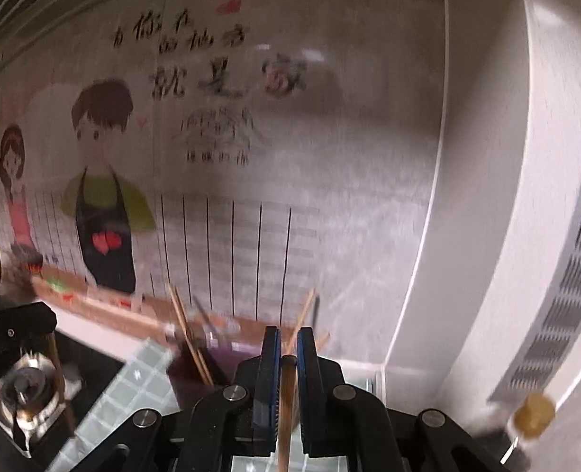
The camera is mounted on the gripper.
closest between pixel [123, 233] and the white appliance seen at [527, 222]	The white appliance seen at [527, 222].
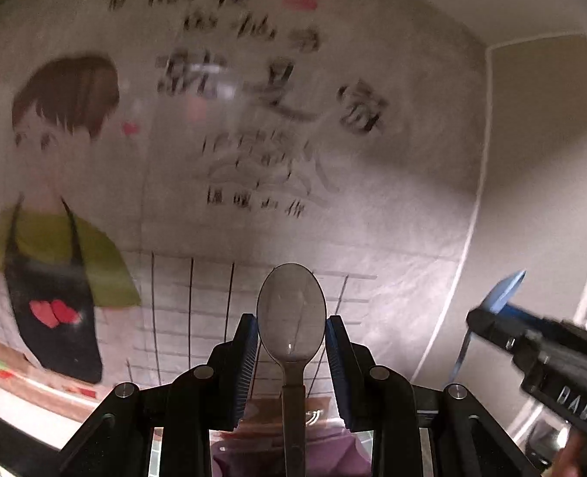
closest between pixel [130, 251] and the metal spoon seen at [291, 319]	The metal spoon seen at [291, 319].
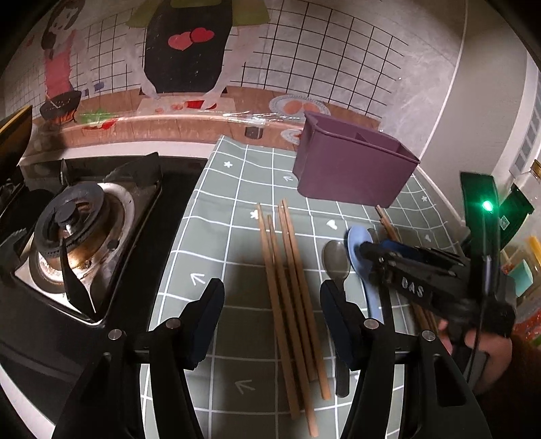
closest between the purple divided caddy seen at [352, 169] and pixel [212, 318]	Pixel [212, 318].
